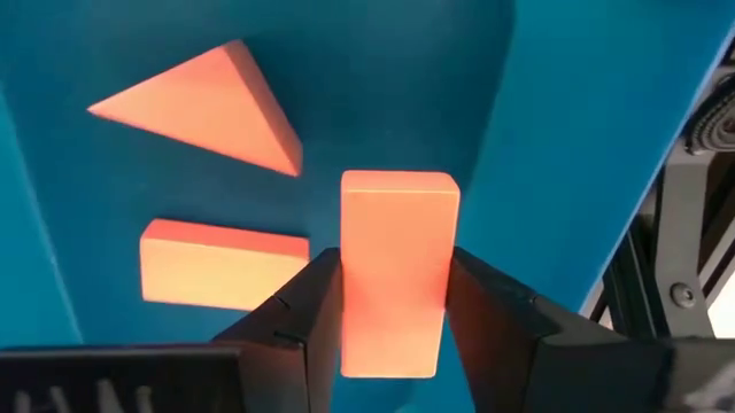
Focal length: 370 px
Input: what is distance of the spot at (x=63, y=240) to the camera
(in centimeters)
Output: about 15.1 centimeters
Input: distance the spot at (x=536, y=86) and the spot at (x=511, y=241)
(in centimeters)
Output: about 5.6 centimeters
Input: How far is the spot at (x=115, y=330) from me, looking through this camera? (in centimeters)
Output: about 18.0 centimeters
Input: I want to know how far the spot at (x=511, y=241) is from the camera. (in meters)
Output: about 0.140 meters
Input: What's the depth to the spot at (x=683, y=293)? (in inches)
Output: about 5.4 inches
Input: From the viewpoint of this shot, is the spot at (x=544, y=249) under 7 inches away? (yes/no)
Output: yes
